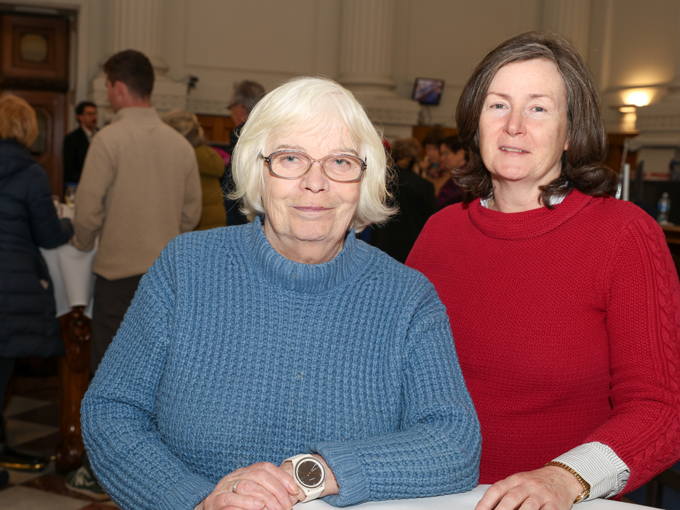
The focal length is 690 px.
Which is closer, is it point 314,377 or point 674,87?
point 314,377

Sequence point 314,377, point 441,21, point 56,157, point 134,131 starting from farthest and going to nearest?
point 441,21, point 56,157, point 134,131, point 314,377

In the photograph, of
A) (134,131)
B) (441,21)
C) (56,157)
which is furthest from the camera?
(441,21)

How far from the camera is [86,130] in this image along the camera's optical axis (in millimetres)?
6617

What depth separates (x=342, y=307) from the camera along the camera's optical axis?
4.46 feet

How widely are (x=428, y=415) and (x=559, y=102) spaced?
28.9 inches

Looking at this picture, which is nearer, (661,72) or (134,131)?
(134,131)

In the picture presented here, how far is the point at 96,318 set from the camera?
335cm

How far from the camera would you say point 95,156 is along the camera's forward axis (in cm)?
328

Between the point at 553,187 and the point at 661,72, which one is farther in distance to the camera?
the point at 661,72

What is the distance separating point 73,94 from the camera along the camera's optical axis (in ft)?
27.6

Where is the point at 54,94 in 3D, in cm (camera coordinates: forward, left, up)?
(856, 350, 196)

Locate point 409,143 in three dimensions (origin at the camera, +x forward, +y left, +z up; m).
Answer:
(5.18, -0.52, 0.84)

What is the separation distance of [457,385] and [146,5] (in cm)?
802

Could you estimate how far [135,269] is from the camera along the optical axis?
131 inches

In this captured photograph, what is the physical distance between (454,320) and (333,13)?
8.70 meters

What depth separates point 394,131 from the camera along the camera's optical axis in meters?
9.33

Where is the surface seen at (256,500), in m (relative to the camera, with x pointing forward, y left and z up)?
(1.09, 0.13, -0.39)

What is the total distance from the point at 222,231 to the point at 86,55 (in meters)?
7.73

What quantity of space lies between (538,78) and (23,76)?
27.0ft

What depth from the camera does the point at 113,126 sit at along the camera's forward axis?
11.0 ft

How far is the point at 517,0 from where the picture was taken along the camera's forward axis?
34.4 ft

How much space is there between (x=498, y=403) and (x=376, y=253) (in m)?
0.41
